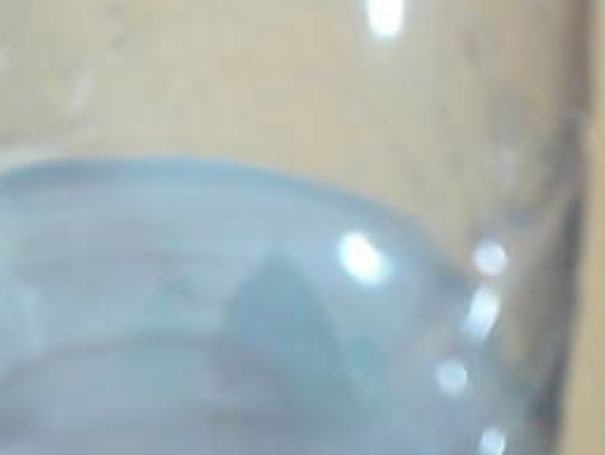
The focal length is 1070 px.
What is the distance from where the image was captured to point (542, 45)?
1.531ft

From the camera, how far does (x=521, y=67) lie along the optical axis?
1.474 feet

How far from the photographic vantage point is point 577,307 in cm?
44.9

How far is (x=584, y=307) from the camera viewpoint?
0.456m
